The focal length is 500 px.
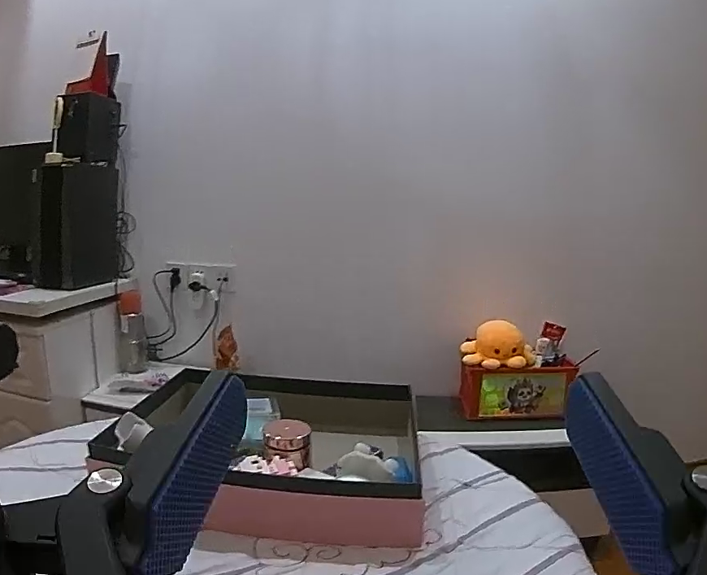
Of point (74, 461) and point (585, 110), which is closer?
point (74, 461)

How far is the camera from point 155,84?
4.997 feet

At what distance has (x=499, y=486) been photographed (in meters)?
0.433

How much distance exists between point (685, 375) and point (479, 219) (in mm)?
979

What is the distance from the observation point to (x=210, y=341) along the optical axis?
5.259 feet

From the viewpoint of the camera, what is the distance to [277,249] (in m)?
1.562

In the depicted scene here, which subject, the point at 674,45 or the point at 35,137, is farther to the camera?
the point at 35,137

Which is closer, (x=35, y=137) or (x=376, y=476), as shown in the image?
(x=376, y=476)

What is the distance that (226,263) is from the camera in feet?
5.181

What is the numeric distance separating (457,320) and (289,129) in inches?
31.45

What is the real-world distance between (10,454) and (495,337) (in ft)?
3.944

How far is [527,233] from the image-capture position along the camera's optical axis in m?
1.501

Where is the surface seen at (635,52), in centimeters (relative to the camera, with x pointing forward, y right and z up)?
(138.5, 95.8, 80.0)

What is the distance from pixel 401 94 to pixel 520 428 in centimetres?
105.4

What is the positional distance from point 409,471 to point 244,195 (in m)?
1.295

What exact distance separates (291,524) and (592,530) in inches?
48.34

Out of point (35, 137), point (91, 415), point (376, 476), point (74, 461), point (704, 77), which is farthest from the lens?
point (35, 137)

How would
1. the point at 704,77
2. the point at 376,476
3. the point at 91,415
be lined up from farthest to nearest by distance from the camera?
the point at 704,77
the point at 91,415
the point at 376,476

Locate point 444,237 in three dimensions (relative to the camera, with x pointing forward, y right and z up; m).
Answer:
(1.522, 0.281, 0.154)

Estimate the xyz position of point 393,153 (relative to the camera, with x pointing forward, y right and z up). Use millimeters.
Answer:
(1499, 121, 411)

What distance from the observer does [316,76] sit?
148.4 centimetres

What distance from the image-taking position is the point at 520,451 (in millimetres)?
1212

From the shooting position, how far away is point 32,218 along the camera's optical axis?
1.258 metres
